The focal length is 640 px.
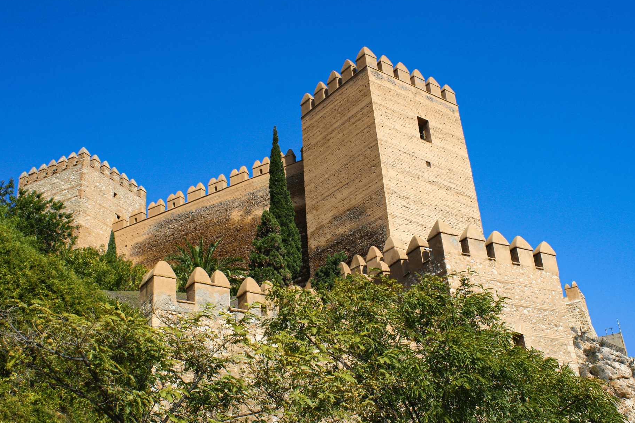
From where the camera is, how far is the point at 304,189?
23624 millimetres

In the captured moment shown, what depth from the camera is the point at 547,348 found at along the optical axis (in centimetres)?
1143

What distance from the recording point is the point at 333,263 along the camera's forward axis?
18469 mm

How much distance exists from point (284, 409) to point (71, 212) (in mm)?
21776

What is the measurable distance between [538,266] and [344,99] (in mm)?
10983

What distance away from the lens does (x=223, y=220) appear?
2553 cm

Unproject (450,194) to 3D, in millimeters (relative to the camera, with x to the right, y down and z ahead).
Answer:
(4180, -526, 20160)

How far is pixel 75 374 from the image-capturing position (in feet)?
20.5

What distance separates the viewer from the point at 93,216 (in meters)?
27.2

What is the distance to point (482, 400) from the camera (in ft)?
24.7

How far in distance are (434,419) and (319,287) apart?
8.31 ft

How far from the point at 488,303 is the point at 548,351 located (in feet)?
11.2

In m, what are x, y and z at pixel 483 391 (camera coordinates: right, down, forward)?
(1.94, 2.11, 7.50)

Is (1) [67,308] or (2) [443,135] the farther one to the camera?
(2) [443,135]

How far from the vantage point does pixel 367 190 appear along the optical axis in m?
19.1

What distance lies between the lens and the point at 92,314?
660cm

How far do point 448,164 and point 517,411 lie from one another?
46.1 ft

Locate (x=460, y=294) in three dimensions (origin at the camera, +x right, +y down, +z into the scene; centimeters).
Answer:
(210, 121, 942)

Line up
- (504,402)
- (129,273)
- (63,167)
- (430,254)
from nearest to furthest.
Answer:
(504,402), (430,254), (129,273), (63,167)

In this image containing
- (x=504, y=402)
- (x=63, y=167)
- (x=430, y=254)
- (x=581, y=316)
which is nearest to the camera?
(x=504, y=402)

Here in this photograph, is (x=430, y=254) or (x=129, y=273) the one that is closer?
(x=430, y=254)

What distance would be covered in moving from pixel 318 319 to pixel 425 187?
1215 cm

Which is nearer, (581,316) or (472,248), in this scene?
(472,248)
